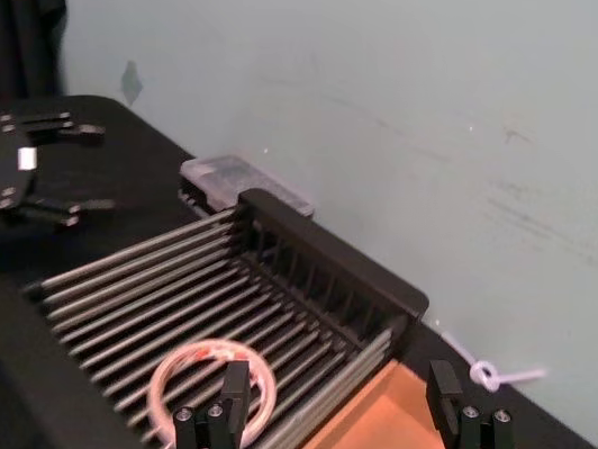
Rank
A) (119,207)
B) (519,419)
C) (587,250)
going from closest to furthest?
(587,250) < (519,419) < (119,207)

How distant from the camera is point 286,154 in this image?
56.2 centimetres

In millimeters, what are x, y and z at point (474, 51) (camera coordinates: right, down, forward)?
(145, -143, 361)

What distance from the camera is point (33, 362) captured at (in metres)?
0.255

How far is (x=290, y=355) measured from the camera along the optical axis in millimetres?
388

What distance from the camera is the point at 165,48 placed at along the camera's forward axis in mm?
692

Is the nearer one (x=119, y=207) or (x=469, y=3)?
(x=469, y=3)

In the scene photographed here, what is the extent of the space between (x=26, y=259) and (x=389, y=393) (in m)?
0.372

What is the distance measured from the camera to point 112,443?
223 millimetres

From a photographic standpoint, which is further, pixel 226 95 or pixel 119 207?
pixel 226 95

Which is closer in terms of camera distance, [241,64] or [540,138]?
[540,138]

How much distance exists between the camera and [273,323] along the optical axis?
16.42 inches

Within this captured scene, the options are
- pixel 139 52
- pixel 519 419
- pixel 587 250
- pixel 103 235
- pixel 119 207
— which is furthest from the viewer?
pixel 139 52

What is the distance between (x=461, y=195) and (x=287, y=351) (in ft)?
0.707

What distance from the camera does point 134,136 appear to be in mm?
717

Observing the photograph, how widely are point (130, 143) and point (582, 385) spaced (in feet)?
2.162

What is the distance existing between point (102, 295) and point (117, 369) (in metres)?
0.062

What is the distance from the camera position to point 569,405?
383 mm

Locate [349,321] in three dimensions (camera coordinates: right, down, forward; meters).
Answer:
(0.047, 0.091, 0.413)

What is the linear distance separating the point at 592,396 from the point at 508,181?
0.203 meters

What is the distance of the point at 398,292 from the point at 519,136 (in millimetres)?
161

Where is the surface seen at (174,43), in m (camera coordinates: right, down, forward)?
(-0.182, -0.266, 0.670)

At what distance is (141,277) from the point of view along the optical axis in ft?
1.289
